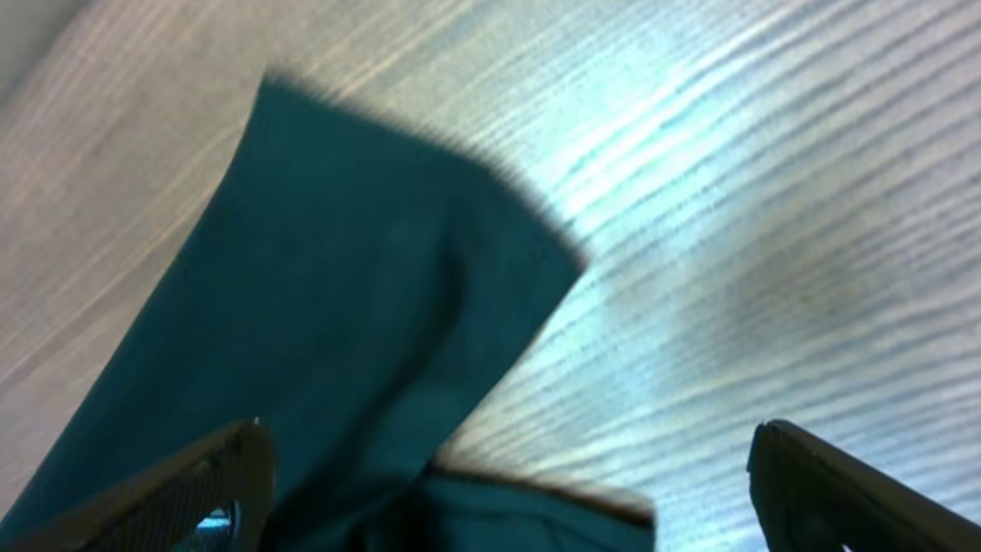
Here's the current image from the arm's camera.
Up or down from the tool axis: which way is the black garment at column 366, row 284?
You'd move down.

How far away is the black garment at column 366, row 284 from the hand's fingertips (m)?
I estimate 0.216 m.

